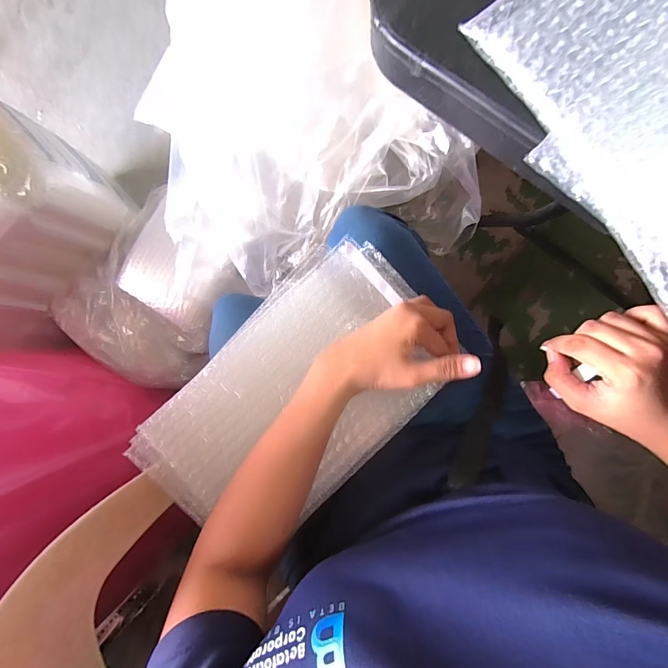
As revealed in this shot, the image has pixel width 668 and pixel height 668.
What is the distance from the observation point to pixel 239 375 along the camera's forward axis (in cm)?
37.7

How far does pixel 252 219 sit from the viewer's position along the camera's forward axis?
2.217 ft

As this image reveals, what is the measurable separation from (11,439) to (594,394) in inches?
28.05

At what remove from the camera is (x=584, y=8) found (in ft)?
0.567

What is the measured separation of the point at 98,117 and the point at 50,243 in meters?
0.573

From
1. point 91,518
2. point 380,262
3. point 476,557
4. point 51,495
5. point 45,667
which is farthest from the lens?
point 51,495

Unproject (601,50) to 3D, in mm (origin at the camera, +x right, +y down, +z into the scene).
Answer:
(128, -135, 169)

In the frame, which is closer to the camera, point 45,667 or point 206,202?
point 45,667

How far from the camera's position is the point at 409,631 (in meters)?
0.171

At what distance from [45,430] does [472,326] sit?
0.649 m

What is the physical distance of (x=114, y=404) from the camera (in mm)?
677

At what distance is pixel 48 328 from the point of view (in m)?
0.883

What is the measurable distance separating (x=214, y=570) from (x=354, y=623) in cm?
14.0

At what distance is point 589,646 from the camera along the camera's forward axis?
147 millimetres

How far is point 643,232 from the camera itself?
0.557 ft

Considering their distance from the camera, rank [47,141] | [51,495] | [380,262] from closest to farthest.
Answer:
1. [380,262]
2. [51,495]
3. [47,141]

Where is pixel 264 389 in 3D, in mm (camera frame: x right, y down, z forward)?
(-72, 58, 369)

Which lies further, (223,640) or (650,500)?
(650,500)

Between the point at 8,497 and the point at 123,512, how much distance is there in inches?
10.20

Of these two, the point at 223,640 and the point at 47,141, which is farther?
the point at 47,141

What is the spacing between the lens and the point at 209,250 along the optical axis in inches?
26.63

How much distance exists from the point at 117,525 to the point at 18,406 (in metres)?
0.357

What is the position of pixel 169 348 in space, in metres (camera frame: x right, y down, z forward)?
(-0.375, 0.033, 0.807)
